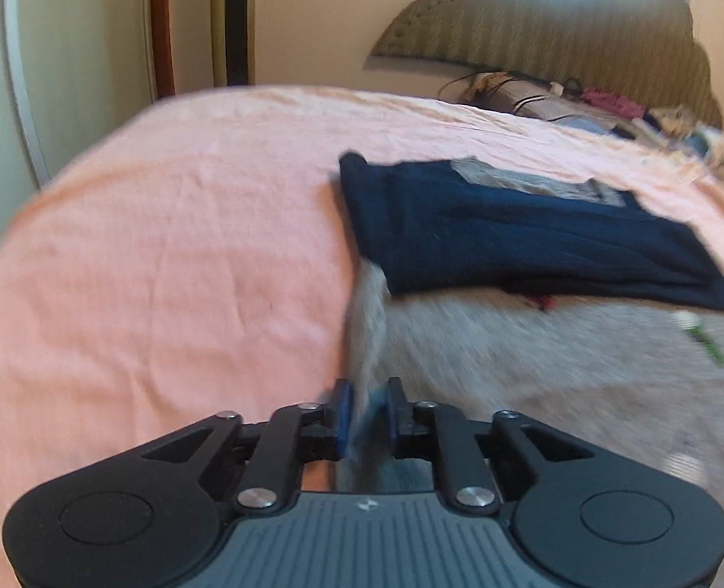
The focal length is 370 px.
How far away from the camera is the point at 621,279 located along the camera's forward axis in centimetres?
22.7

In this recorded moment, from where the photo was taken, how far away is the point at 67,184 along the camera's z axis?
273 mm

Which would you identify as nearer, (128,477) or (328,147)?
(128,477)

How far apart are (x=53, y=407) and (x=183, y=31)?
1358 millimetres

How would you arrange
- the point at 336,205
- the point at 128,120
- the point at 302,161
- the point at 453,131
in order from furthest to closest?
the point at 128,120, the point at 453,131, the point at 302,161, the point at 336,205

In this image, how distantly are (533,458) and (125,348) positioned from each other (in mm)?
181

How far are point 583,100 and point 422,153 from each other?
1.279 metres

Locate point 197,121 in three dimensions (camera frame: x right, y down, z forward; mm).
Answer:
(-206, -215, 398)

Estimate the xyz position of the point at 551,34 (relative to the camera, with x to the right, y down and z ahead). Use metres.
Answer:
(0.716, -0.993, 1.025)

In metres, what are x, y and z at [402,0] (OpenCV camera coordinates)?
(0.133, -0.989, 0.961)

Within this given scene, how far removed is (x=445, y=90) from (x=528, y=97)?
1.234 feet

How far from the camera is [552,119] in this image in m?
0.798

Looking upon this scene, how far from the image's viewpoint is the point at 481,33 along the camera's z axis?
3.405 ft

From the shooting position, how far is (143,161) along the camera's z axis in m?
0.311

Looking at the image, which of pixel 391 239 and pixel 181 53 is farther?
pixel 181 53

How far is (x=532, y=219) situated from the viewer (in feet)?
0.850

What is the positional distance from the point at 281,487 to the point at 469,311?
157 mm

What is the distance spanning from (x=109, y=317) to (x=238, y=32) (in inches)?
40.26

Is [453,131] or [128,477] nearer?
[128,477]

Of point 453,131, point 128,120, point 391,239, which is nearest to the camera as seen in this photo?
point 391,239

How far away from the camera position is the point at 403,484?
0.411ft

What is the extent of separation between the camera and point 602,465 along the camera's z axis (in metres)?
0.060

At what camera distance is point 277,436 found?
8.4 centimetres
